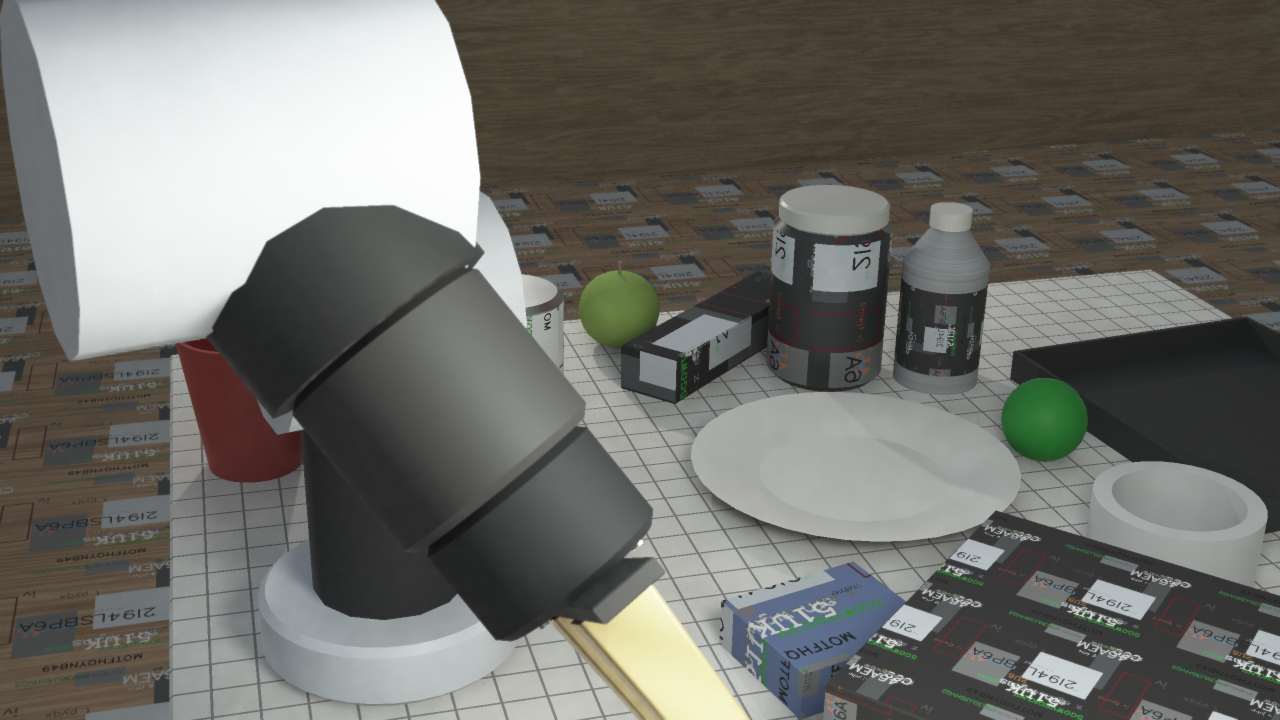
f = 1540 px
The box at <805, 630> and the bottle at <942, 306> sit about 38.9 cm from each other.
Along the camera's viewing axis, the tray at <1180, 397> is 114.2 cm out.
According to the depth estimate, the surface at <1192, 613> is 72.1 cm from the camera.
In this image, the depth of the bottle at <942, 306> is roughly 111.9 cm.
